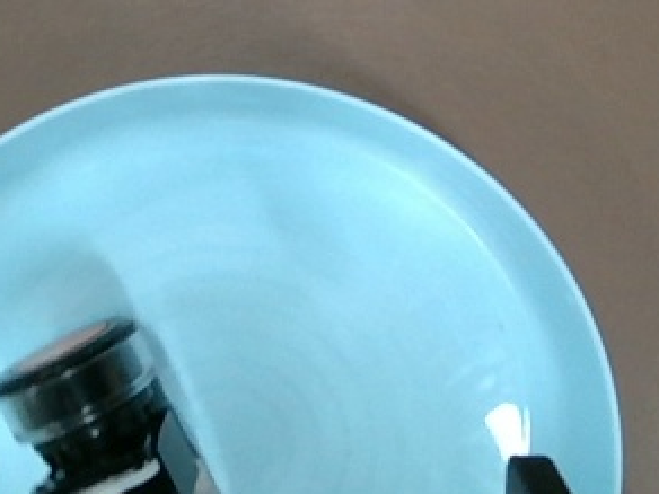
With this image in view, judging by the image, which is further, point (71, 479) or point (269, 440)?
point (269, 440)

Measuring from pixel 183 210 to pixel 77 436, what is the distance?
57 millimetres

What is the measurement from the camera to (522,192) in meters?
0.218

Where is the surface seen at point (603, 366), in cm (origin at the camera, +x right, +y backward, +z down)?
(6.3, -20.6, 2.7)

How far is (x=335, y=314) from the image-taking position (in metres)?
0.216

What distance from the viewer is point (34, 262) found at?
20.9cm

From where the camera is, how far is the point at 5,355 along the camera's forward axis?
0.213 metres

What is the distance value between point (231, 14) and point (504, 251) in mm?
86

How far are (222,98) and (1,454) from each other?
0.104m

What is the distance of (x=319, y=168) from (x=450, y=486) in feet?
0.284

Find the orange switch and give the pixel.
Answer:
[116,488]

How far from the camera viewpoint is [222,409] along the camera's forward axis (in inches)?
8.64

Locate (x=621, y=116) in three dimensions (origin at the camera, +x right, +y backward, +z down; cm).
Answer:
(7.2, -21.6, -3.3)

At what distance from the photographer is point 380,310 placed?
216mm

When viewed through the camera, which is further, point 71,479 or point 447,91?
point 447,91

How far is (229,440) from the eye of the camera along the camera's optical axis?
0.725 ft

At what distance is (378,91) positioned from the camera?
0.212m
